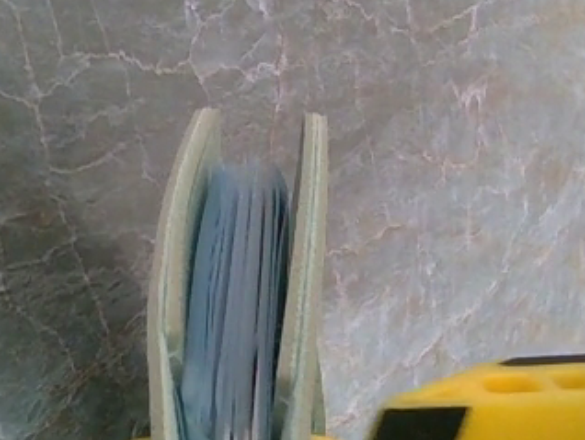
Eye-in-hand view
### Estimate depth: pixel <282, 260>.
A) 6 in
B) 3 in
B

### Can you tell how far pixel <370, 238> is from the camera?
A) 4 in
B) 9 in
B

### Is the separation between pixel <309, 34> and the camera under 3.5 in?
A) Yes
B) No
B

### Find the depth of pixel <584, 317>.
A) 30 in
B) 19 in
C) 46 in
B

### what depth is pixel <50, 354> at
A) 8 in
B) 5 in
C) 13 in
B

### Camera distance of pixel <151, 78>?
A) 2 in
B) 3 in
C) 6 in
C

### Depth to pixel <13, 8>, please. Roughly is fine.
5 in

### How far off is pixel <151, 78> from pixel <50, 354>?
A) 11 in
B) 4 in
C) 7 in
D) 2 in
D

